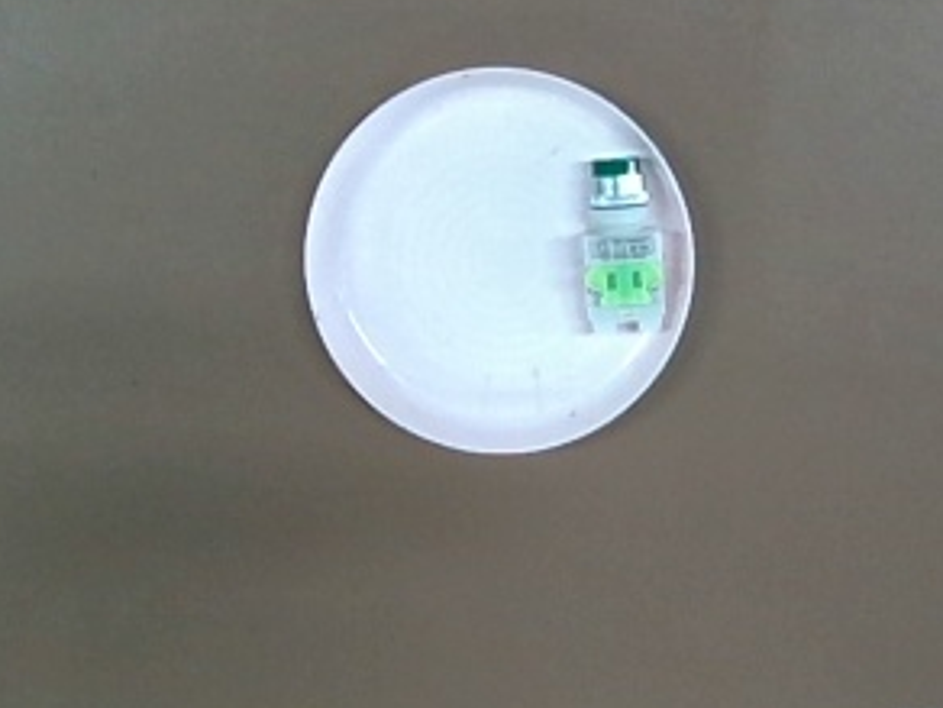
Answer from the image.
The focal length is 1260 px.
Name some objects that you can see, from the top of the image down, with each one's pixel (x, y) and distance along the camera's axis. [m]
1. small clear bottle: [621, 247]; 0.584 m
2. white round plate: [440, 263]; 0.609 m

